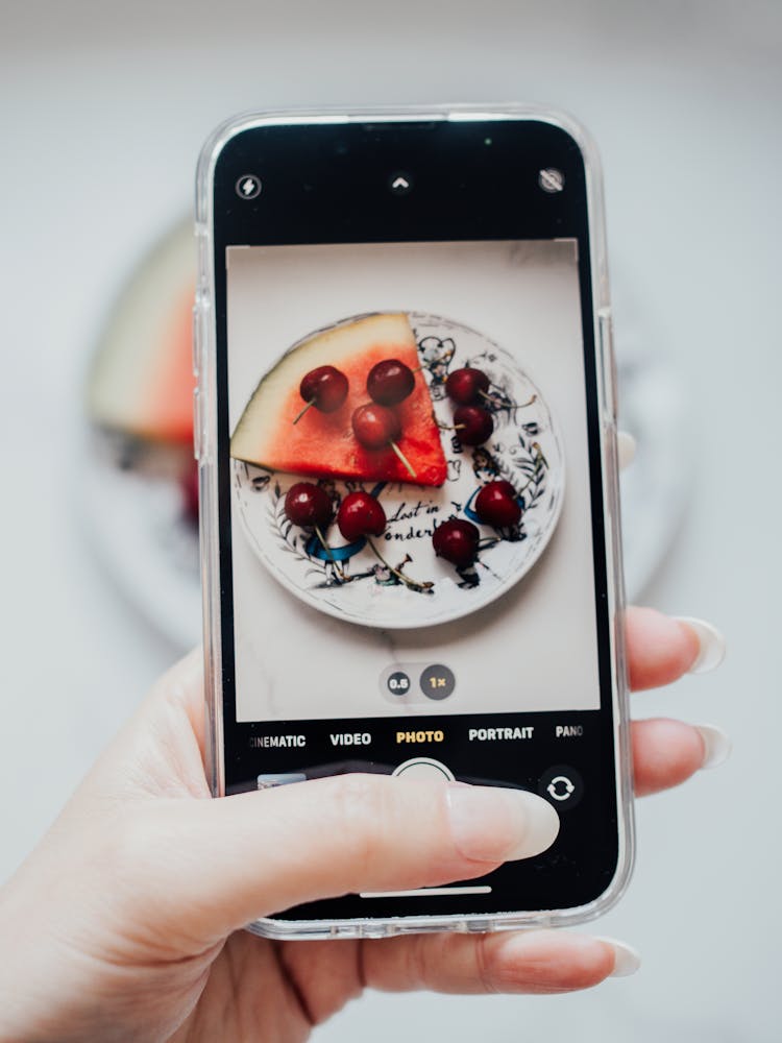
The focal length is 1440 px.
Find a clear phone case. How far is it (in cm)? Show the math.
Location: (607, 468)
Endpoints: (363, 112), (463, 925)
Size in pixels = sqrt((463 - 363)^2 + (925 - 112)^2) = 819 px
Real size ≈ 16.2 cm
Depth = focal length * real size / size in pixels = 1440 * 16.2 / 819 = 28.5 cm
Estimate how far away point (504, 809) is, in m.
0.255
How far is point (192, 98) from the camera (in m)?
0.394
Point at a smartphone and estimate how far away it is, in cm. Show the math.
Location: (414, 483)
Endpoints: (376, 114), (464, 927)
Size in pixels = sqrt((464 - 376)^2 + (927 - 114)^2) = 818 px
Real size ≈ 16.2 cm
Depth = focal length * real size / size in pixels = 1440 * 16.2 / 818 = 28.5 cm
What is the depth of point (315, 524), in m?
0.284
